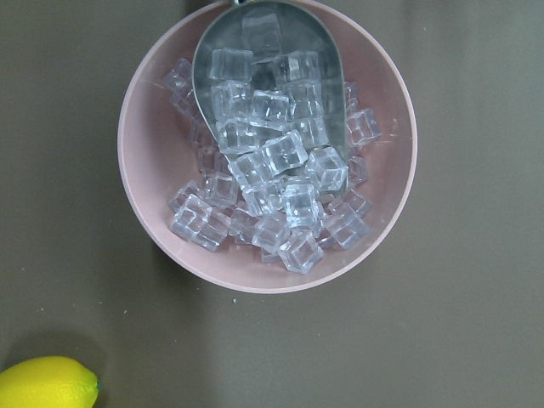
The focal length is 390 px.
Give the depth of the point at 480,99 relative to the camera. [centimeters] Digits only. 36.7
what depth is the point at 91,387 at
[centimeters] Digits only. 33.5
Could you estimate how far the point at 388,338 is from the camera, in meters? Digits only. 0.369
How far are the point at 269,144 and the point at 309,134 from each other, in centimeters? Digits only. 2.9
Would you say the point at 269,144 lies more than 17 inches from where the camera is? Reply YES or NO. NO
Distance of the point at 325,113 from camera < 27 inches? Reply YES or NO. YES
